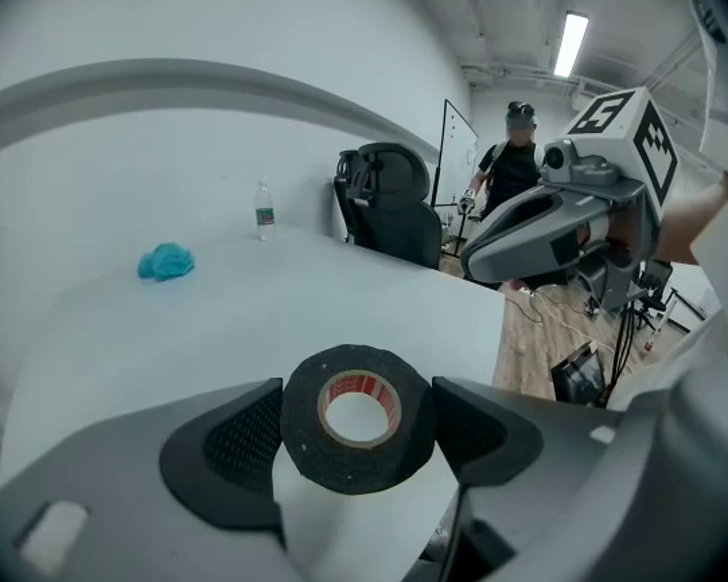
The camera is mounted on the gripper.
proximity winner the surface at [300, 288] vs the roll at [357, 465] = roll at [357, 465]
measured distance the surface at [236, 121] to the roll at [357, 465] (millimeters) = 1154
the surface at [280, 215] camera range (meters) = 1.032
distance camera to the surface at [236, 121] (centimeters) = 64.2
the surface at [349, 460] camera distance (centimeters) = 6.9
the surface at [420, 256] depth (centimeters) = 56.7
